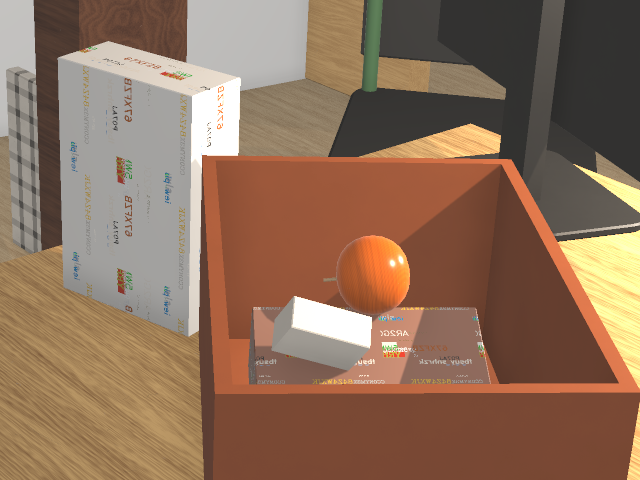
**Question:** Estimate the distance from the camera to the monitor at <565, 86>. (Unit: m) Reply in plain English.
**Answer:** It's about 1.50m away.

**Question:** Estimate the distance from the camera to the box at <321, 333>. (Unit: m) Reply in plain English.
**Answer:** It's about 1.05m away.

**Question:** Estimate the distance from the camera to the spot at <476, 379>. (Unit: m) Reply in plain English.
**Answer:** It's about 1.10m away.

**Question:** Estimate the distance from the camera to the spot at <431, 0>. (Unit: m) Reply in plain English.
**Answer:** It's about 2.63m away.

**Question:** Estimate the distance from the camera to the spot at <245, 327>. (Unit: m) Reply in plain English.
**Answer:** It's about 1.27m away.

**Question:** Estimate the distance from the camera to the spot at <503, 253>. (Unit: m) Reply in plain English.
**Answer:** It's about 1.22m away.

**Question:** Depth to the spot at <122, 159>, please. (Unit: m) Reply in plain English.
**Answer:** Around 1.26m.

